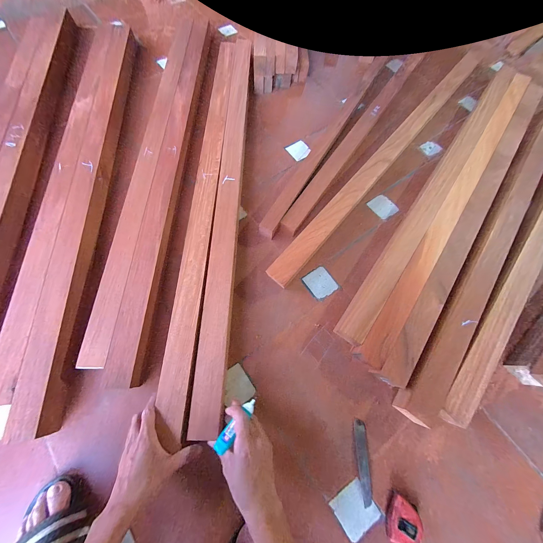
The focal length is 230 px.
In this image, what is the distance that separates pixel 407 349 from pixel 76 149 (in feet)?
3.137

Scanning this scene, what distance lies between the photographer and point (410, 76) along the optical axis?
835 millimetres

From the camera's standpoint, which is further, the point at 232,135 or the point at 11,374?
the point at 232,135

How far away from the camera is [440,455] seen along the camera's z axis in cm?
46.4

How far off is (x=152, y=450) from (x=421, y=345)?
536 millimetres

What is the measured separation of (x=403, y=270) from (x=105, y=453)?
2.375ft

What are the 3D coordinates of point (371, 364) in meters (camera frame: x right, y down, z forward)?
(0.203, 0.188, 0.467)

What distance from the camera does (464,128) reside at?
28.02 inches

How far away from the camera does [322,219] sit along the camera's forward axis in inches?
22.67

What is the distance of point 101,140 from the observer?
0.641 m

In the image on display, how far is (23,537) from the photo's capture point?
0.363 meters

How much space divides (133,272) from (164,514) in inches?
18.24

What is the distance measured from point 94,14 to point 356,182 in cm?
126.4

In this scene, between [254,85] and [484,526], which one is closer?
[484,526]

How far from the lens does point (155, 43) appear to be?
888 mm

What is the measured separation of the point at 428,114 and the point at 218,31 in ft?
2.882

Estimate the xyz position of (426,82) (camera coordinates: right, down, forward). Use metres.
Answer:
(0.548, -0.666, 0.813)

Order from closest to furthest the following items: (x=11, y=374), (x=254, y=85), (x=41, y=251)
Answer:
(x=11, y=374)
(x=41, y=251)
(x=254, y=85)

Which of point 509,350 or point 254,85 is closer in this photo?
point 509,350

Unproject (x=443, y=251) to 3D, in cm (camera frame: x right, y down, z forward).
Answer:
(41.9, -5.0, 56.2)

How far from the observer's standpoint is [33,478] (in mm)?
421

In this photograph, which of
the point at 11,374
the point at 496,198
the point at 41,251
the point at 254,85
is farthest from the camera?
the point at 254,85

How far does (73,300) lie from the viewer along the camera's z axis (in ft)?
1.654
